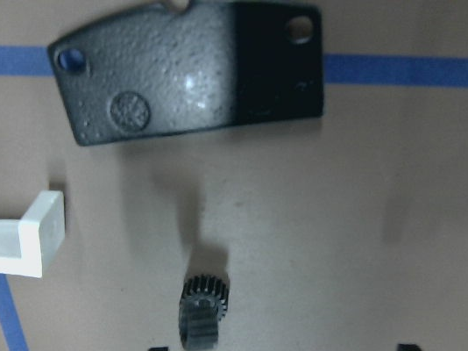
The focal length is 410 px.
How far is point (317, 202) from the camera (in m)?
0.168
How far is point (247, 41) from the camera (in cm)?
13.0
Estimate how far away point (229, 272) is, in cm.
18.4
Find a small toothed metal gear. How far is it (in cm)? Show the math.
Location: (203, 303)
Opposite edges: (201, 348), (205, 275)
Size in pixels = sqrt((205 - 201)**2 + (348 - 275)**2) = 73 px
Actual size ~ 3.1 cm
Depth = focal length * actual size / size in pixels = 410 * 3.1 / 73 = 17.4 cm
